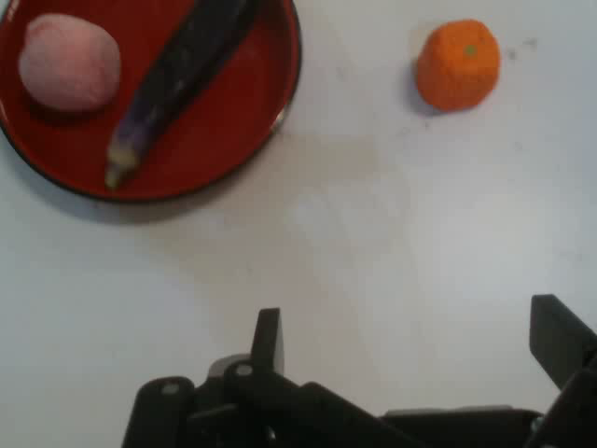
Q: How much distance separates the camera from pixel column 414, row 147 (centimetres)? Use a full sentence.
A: Measured from the camera, pixel column 414, row 147 is 45 centimetres away.
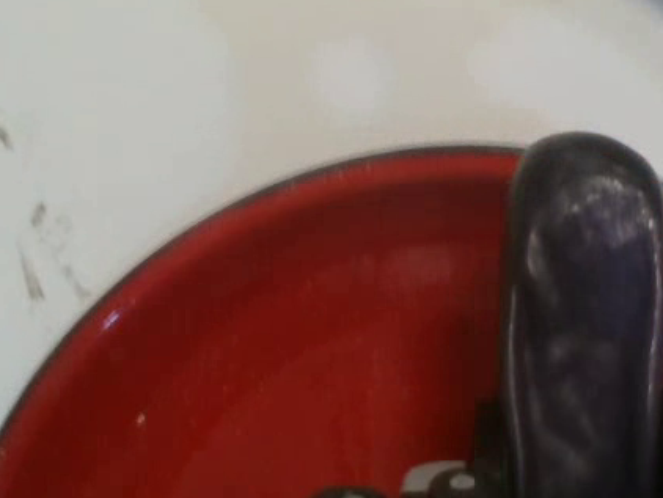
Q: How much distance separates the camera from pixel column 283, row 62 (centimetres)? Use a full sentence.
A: Measured from the camera, pixel column 283, row 62 is 30 centimetres away.
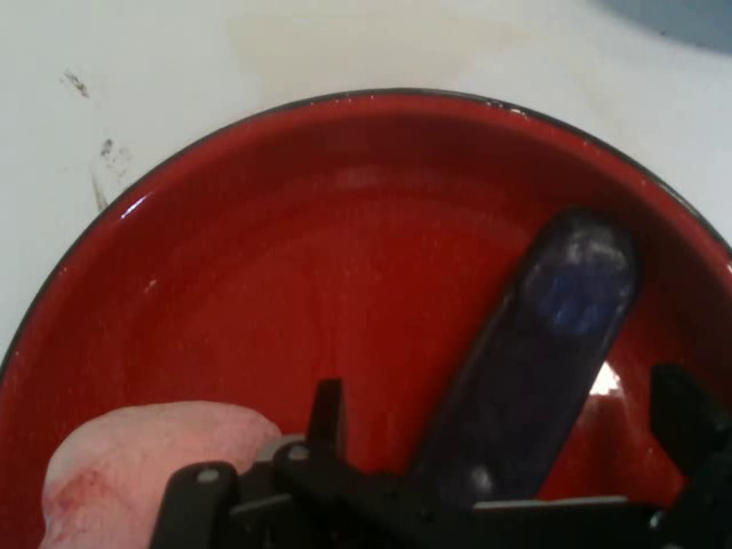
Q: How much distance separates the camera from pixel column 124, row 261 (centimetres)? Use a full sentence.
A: Measured from the camera, pixel column 124, row 261 is 23 centimetres away.
